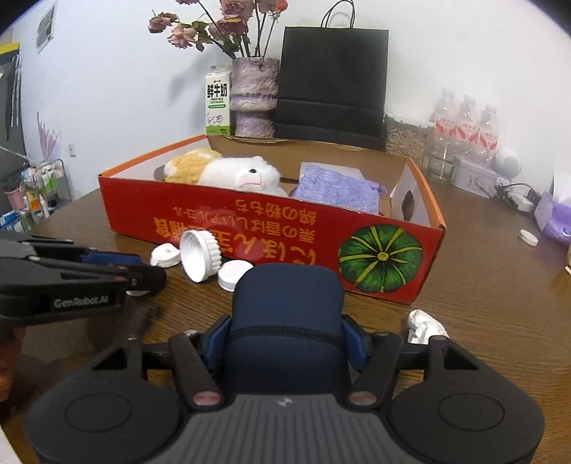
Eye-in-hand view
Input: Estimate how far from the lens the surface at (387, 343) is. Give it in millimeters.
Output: Approx. 86 millimeters.
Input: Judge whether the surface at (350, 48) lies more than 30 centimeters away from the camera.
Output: Yes.
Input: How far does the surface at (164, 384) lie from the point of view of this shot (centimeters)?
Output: Approx. 13.0 centimeters.
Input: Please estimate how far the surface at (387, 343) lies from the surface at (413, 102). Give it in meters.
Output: Approx. 0.688 meters.
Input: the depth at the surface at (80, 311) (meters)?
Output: Approx. 0.098 meters.
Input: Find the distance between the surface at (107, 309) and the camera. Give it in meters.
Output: Approx. 0.117 meters.
